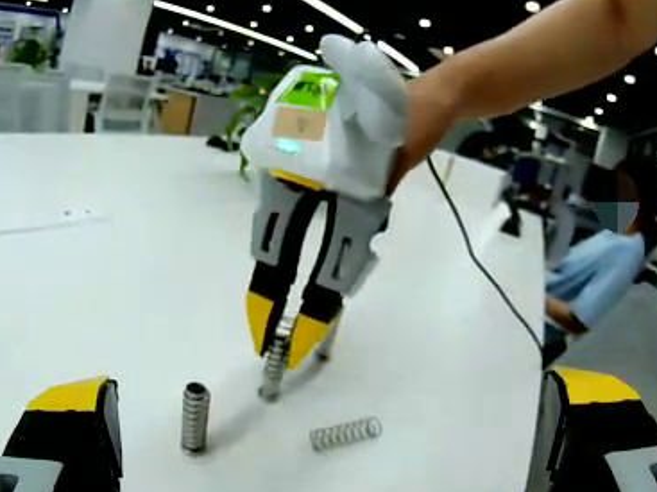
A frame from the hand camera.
**Tell me how far into the scene the point at (466, 453) sits, measured from the camera. Use centimetres. Leave out the unit.**
26

**Which one is deeper in the image, the point at (38, 49) or the point at (70, 47)?**
point at (70, 47)

**In three-dimensional space, how far apart are the point at (595, 50) and the point at (70, 47)? Use centimetres. Leave out the unit.**
602

